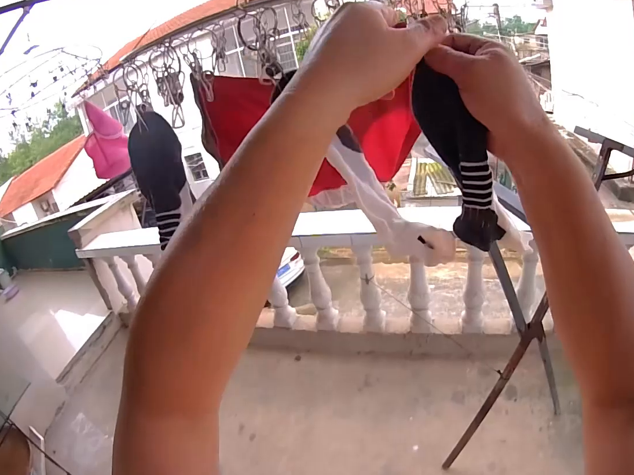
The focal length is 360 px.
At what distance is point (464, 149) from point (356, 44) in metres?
0.125

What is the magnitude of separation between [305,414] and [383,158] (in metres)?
1.470

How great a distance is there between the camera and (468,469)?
115.3 cm

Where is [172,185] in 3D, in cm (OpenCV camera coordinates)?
(-13.1, -4.8, 30.1)

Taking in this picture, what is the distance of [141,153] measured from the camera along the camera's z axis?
304 mm

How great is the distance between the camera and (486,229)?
28.9cm

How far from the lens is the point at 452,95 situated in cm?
24.3

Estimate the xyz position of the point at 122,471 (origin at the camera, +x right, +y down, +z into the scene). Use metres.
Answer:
(-0.127, 0.137, 0.161)

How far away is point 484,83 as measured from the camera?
0.683 ft

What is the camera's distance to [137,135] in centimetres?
30.2

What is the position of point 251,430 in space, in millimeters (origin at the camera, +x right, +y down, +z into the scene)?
(-350, 935, 1555)

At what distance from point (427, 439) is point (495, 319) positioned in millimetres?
697

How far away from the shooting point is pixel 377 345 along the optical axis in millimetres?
1832

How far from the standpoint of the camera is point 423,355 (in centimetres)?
174.9

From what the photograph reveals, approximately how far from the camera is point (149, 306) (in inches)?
7.07
